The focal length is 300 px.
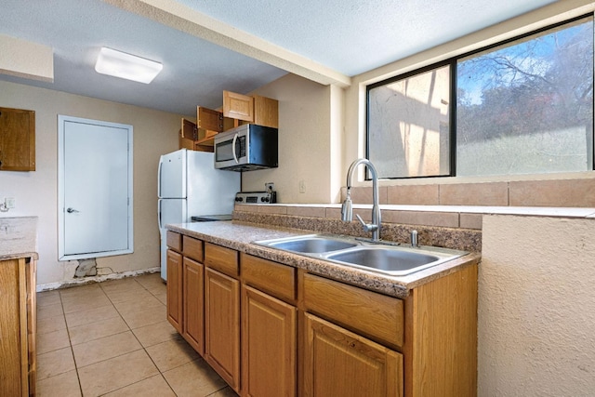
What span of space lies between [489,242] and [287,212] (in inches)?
54.2

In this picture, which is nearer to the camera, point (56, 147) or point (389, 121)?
point (389, 121)

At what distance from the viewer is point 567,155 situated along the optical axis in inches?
61.9

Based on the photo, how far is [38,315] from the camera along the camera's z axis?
8.93 feet

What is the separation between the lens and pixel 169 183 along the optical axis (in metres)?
3.49

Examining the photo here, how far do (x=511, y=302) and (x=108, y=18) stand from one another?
2702 mm

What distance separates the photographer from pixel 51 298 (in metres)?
3.15

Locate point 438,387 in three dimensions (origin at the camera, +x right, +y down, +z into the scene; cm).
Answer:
(44, 59, 92)

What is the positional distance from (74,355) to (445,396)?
235cm

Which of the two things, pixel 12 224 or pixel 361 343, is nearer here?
pixel 361 343

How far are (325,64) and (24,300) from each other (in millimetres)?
2398

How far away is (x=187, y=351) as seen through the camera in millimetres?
2094

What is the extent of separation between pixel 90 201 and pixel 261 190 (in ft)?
7.26

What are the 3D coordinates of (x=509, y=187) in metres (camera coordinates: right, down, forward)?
(1.18, -0.06, 1.64)

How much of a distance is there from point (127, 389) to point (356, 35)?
101 inches

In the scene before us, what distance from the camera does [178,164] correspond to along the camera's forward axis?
131 inches

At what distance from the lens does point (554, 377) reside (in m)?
0.97

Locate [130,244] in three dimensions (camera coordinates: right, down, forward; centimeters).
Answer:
(-225, 61, 398)

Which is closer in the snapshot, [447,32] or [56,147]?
[447,32]

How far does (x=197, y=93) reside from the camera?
343 cm

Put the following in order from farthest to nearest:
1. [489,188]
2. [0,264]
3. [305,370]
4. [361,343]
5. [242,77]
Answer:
1. [242,77]
2. [489,188]
3. [0,264]
4. [305,370]
5. [361,343]

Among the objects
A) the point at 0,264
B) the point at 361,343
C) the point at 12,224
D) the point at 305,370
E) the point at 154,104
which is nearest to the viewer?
the point at 361,343

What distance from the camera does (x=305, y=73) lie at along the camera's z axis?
2346mm
